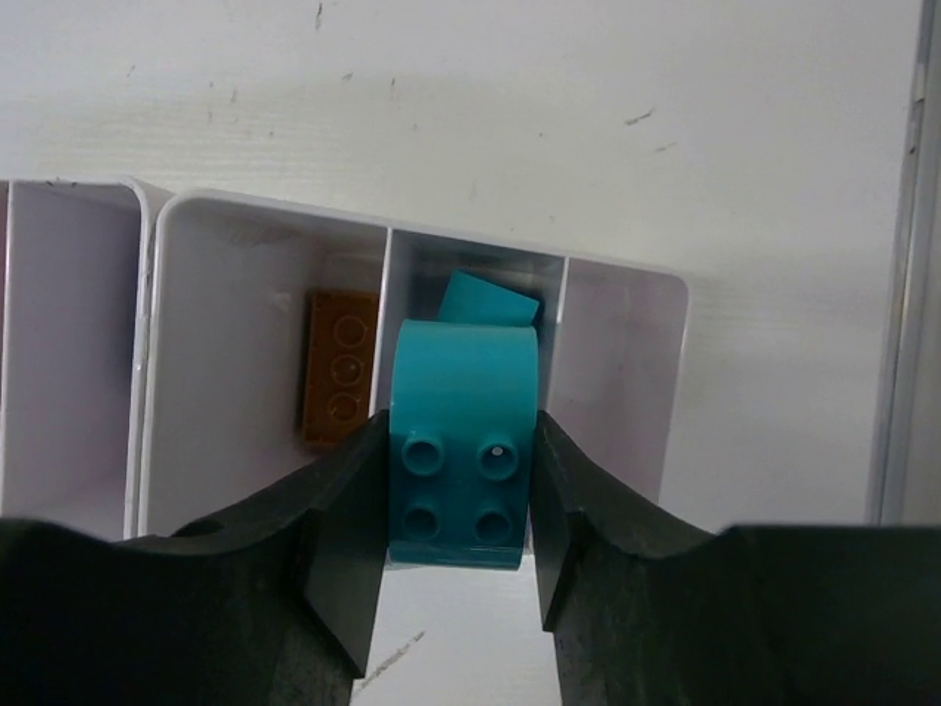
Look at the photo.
> In a nearest-first ordering of the teal lego located at (459, 441) and the orange lego located at (335, 368) by distance from the camera, would placing the orange lego located at (335, 368) second be correct or wrong?
Correct.
> Were both items moved onto the same ray from the camera without changing their distances, which would be the occluder, the orange lego located at (335, 368) or the teal lego located at (459, 441)?
The teal lego.
